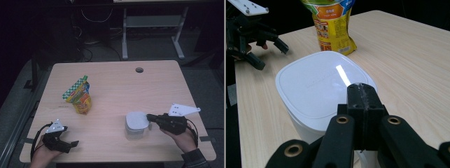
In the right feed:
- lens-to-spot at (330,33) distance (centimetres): 35
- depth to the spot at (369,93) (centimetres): 9
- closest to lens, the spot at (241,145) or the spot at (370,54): spot at (241,145)
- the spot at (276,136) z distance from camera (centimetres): 23
